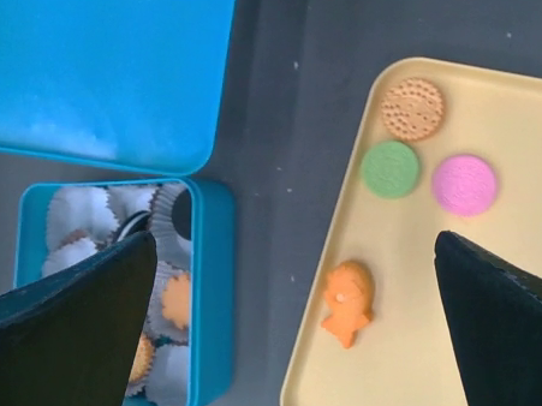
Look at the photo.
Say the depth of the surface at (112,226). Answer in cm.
43.8 cm
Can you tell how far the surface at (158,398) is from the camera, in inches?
15.5 in
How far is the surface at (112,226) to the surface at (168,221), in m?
0.057 m
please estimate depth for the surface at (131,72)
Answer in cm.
30.4 cm
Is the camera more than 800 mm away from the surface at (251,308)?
no
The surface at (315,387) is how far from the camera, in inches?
14.6 in
